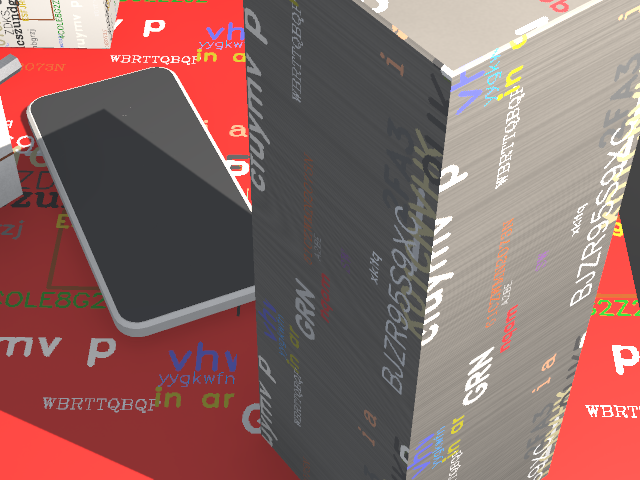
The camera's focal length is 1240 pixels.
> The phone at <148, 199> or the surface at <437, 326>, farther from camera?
The phone at <148, 199>
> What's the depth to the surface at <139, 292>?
~48.2 centimetres
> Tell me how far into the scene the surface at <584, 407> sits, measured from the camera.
~45.8 centimetres
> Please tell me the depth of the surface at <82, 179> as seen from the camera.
~52.4 centimetres
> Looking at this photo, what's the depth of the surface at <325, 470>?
~41.0 centimetres
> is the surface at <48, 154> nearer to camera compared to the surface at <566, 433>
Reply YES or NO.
NO
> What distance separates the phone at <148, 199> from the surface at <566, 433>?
~19.5 centimetres
